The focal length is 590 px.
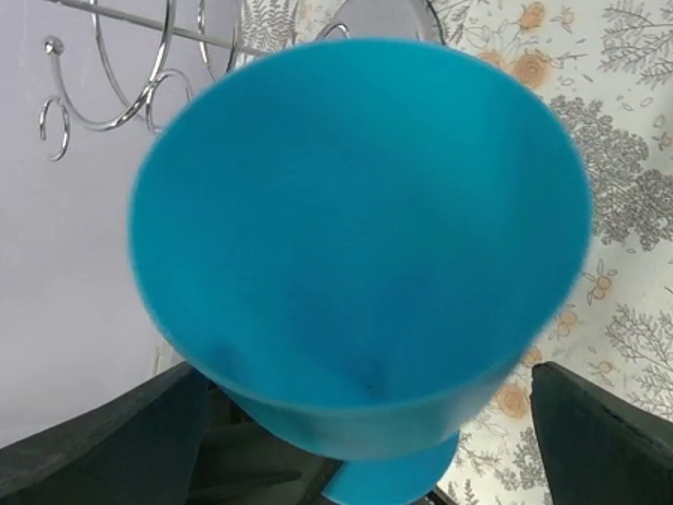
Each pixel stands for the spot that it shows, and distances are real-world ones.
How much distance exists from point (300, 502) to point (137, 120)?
0.65 metres

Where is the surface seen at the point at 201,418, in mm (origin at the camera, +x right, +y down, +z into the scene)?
(-33, 41, 142)

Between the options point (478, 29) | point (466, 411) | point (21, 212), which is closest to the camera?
point (466, 411)

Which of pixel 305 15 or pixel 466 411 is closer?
pixel 466 411

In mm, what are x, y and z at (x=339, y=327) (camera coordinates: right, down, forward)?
(1, 23, 182)

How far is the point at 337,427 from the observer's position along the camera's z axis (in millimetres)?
102

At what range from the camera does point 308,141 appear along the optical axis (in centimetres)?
14.7

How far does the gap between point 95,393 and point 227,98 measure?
88.0 centimetres

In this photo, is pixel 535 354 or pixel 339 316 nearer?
pixel 339 316

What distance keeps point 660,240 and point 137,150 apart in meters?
0.64

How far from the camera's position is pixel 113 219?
2.652 ft

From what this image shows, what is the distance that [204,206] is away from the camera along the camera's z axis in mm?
136

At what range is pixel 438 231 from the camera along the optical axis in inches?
6.34

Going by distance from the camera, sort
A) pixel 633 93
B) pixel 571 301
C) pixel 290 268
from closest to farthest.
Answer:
1. pixel 290 268
2. pixel 633 93
3. pixel 571 301

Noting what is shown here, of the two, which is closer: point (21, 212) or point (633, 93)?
point (633, 93)

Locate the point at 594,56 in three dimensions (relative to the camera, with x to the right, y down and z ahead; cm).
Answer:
(17.6, -13.4, 40.0)

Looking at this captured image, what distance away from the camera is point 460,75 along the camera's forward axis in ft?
0.43

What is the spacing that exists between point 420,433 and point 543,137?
0.218ft

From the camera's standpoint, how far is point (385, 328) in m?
0.18

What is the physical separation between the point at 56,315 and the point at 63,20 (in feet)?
1.23

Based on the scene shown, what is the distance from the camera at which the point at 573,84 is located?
41.1 cm

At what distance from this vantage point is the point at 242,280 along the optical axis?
0.499 feet

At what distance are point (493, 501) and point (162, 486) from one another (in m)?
0.42
